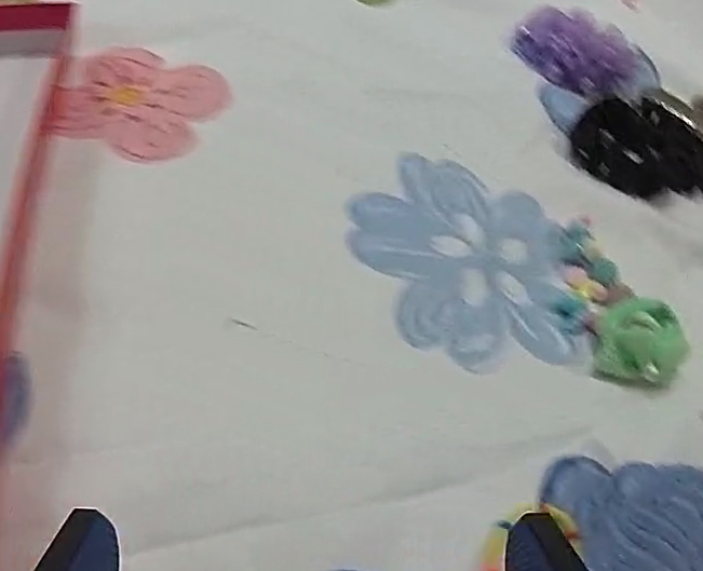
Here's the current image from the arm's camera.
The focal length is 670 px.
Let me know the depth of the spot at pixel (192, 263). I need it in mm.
228 mm

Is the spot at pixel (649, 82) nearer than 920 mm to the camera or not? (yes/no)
Yes

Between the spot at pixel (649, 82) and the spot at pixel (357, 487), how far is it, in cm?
35.5 cm

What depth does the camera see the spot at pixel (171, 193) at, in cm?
24.6 cm

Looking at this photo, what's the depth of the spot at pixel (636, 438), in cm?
23.1 cm

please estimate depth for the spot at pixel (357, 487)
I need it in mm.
188 mm

